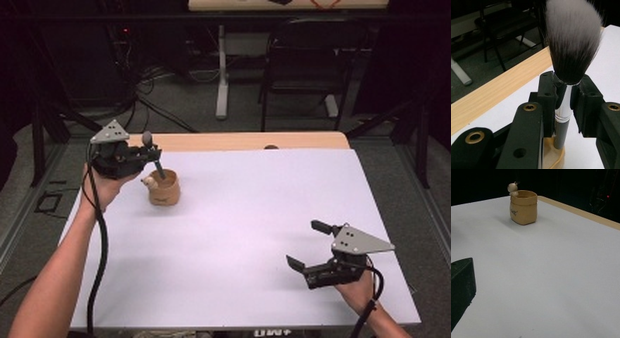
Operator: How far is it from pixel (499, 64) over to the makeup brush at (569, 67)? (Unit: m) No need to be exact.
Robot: 1.52 m
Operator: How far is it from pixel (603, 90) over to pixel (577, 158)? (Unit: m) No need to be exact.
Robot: 0.18 m
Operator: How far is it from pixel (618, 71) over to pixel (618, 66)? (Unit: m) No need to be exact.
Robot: 0.02 m
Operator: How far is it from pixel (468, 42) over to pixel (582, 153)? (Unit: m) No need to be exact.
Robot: 1.96 m
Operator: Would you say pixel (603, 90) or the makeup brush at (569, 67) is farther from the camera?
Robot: pixel (603, 90)
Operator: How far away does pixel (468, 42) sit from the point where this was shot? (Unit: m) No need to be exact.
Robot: 1.90 m
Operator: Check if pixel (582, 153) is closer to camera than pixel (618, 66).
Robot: yes
